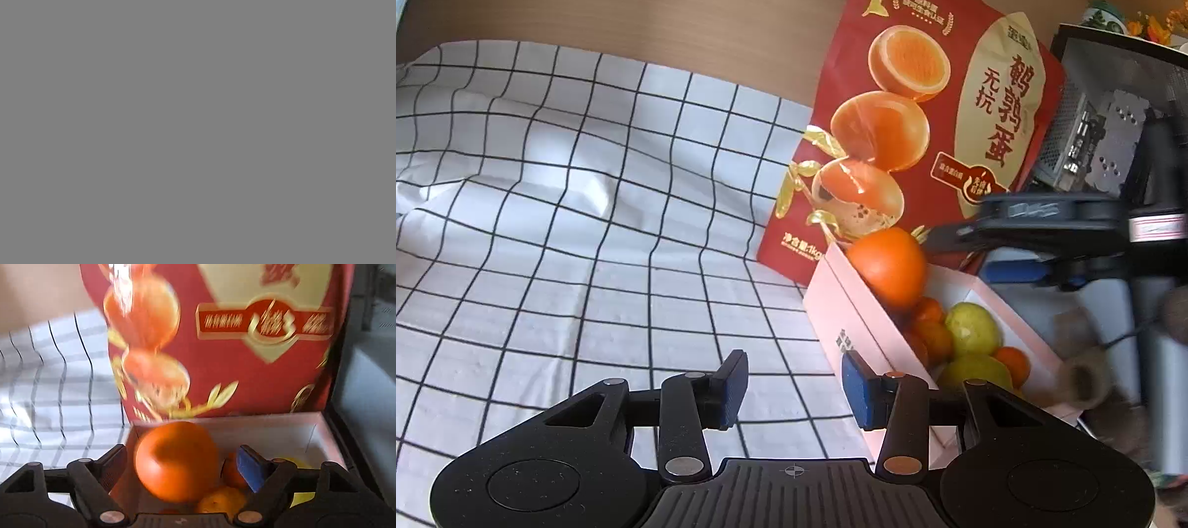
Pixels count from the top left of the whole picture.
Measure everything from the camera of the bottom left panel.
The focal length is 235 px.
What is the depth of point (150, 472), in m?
0.170
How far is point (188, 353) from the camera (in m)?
0.203
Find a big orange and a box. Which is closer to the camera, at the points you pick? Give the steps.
Big orange: at (177, 461), depth ≈ 17.0 cm
Box: at (313, 432), depth ≈ 21.6 cm
Depths: 17.0 < 21.6
Closer to the camera: big orange
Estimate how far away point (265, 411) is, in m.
0.218
